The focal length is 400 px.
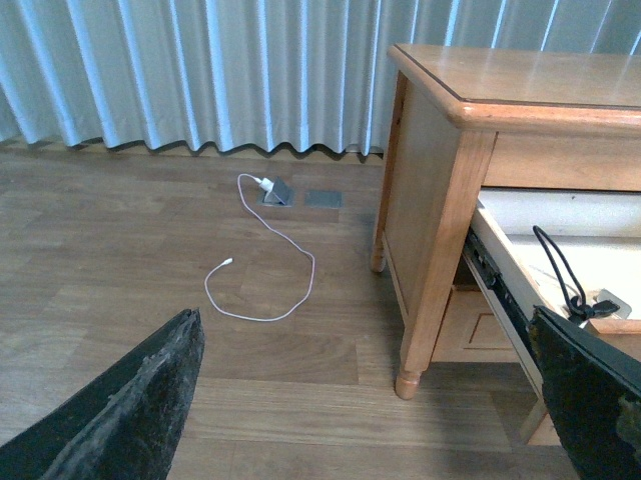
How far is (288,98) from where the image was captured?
151.5cm

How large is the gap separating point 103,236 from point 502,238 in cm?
105.7

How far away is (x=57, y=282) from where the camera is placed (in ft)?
3.091

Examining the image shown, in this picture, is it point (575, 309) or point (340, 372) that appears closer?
point (575, 309)

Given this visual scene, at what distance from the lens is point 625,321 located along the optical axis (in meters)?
0.272

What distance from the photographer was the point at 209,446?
620 mm

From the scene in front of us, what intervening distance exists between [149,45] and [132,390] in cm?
160.1

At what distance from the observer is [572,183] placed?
44.3cm

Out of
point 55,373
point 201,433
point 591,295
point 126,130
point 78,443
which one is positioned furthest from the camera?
point 126,130

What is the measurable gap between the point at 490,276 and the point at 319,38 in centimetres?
124.4

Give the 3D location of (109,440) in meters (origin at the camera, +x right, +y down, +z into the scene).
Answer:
(-0.035, 0.032, 0.066)

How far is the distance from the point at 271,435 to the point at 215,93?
1.230m

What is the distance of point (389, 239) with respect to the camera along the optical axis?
858mm

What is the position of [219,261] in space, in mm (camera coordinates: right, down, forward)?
(-258, 40, 1029)

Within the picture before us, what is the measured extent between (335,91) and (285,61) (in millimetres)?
207

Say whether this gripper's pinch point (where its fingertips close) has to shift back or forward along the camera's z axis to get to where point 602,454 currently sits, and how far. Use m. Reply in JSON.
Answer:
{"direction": "back", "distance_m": 0.026}

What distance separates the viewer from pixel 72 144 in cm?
158.2

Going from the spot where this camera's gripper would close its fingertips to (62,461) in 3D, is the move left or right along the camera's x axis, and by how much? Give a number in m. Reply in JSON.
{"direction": "left", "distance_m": 0.046}

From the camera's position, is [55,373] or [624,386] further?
[55,373]

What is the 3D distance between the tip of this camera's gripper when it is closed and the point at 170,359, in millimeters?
44

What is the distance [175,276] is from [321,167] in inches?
30.62

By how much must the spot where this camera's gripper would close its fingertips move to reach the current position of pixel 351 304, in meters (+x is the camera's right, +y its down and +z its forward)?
(0.061, 0.111, 0.803)

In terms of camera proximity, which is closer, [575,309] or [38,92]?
[575,309]

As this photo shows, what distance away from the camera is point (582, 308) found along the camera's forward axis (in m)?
0.416

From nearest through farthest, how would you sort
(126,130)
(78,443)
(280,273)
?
(78,443) → (280,273) → (126,130)

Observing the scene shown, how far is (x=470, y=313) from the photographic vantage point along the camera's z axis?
0.555m

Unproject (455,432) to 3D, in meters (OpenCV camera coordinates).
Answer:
(0.219, 0.303, 0.644)
